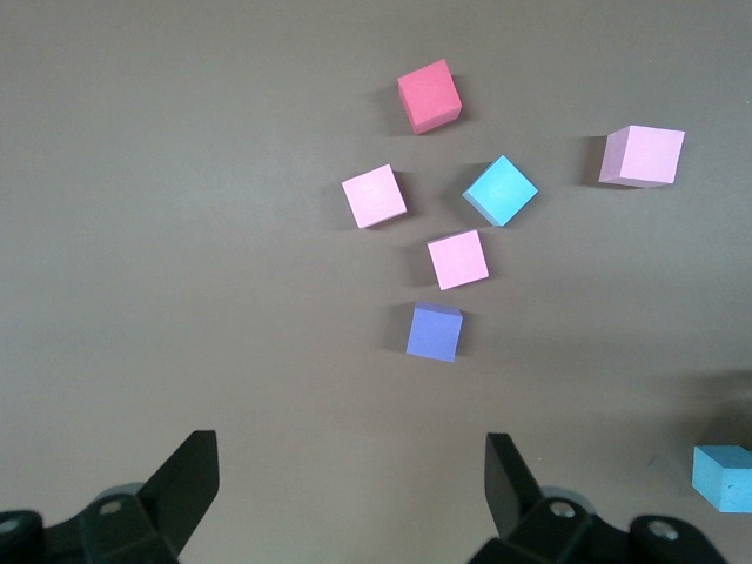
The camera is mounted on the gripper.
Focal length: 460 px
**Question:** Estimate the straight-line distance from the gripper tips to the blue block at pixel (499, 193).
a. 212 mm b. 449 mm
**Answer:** b.

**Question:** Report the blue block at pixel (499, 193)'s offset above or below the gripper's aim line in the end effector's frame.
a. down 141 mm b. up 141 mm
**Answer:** b.

